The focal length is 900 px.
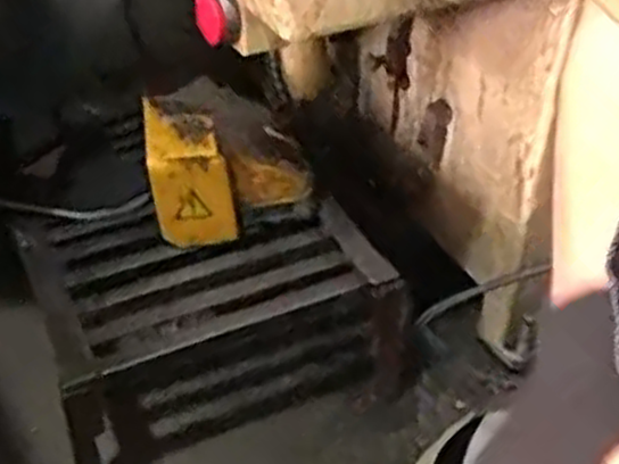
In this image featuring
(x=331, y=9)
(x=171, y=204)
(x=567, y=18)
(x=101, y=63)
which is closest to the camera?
(x=331, y=9)

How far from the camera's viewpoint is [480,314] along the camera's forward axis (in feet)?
4.55

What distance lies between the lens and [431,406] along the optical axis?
137.3 cm

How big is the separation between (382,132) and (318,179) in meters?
0.13

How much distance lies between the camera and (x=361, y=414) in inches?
54.40

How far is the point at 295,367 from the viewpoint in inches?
55.44

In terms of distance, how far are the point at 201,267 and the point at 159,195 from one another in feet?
0.41

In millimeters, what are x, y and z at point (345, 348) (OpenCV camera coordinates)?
(56, 182, 1410)

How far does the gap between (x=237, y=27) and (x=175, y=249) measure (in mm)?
356

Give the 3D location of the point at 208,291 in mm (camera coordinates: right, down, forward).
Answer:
(-134, 80, 1205)

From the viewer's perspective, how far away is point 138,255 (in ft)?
4.15

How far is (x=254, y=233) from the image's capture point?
126.9 centimetres

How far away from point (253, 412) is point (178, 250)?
290 millimetres

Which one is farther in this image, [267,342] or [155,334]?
[267,342]

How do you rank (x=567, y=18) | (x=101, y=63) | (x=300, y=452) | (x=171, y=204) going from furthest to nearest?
1. (x=101, y=63)
2. (x=300, y=452)
3. (x=171, y=204)
4. (x=567, y=18)

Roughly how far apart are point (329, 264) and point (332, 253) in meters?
0.02

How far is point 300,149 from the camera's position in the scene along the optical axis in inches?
52.24

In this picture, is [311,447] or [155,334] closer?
[155,334]

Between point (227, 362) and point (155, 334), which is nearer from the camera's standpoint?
point (155, 334)

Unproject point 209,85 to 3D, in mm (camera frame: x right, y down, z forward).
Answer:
(-144, -212, 1310)

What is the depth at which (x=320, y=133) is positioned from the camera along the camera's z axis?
4.529ft

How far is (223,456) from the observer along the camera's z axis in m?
1.33

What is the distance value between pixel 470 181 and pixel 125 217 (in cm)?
51.8
